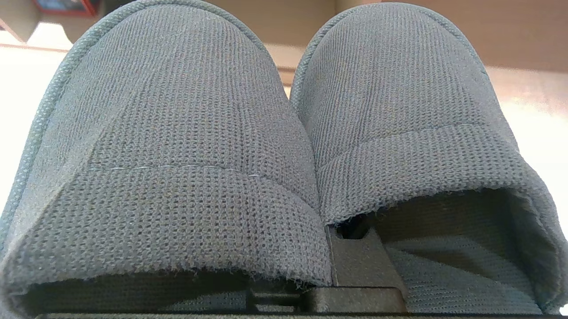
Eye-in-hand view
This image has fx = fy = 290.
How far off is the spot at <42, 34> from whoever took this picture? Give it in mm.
708 millimetres
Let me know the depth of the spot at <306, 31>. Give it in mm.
749 millimetres
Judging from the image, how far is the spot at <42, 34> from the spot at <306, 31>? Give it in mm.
664 millimetres
